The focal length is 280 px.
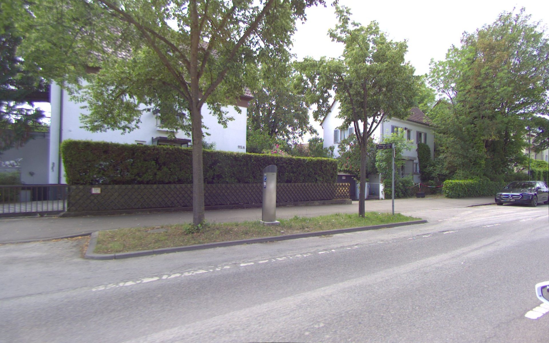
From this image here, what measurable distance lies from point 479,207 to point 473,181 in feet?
29.6

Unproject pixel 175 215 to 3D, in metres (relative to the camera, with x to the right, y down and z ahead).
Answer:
(-3.38, 1.33, 9.39)

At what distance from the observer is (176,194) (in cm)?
1059

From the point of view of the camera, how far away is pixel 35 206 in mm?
9577

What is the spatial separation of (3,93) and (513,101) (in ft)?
124

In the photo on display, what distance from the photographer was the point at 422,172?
90.7 ft

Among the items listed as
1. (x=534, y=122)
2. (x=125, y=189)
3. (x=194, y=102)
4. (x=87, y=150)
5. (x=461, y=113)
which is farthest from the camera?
(x=461, y=113)

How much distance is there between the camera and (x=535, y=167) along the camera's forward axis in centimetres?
3000

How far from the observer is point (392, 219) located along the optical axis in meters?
9.59

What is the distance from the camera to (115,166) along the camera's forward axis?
33.6 feet

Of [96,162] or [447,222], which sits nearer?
[447,222]

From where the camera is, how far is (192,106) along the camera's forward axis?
6.78m

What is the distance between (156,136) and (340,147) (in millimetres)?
15127

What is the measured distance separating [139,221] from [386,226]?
290 inches

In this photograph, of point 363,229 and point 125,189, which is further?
point 125,189

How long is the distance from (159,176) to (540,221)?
13.5 m

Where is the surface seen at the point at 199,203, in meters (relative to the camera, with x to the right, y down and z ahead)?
(-1.95, 0.72, 7.16)

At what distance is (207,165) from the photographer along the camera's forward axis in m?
11.7

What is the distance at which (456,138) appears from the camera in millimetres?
22955

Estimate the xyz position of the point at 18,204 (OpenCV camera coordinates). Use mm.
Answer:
(-9470, 1085, 10326)

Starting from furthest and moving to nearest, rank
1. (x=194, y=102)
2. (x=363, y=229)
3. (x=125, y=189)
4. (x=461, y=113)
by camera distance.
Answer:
(x=461, y=113) → (x=125, y=189) → (x=363, y=229) → (x=194, y=102)

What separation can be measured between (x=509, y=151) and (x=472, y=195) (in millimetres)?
7755

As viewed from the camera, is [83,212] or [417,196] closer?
[83,212]
